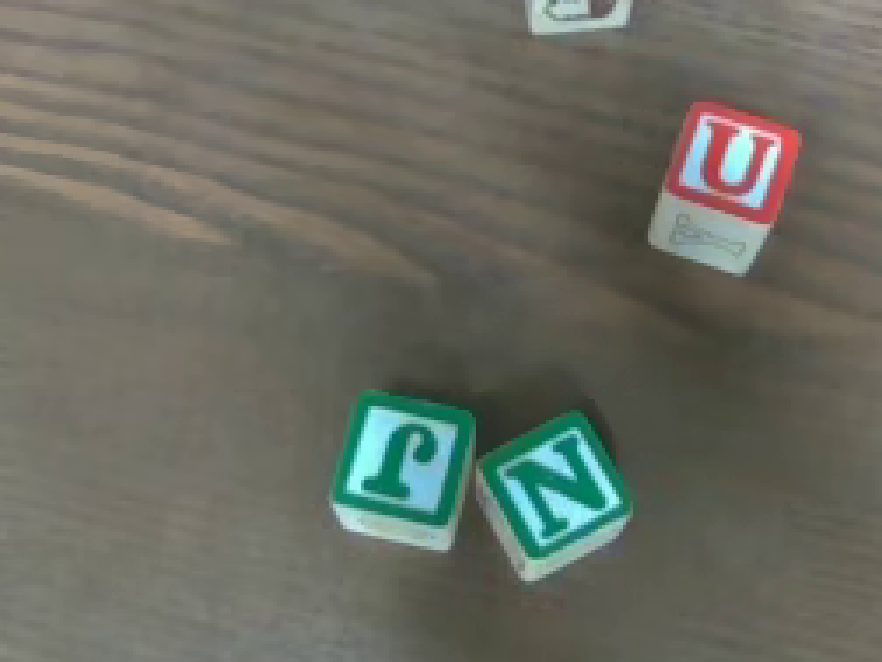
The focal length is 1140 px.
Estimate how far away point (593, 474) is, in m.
0.27
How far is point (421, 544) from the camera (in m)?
0.29
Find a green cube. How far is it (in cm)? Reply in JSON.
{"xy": [551, 492], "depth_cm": 27.3}
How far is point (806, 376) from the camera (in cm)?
31.2
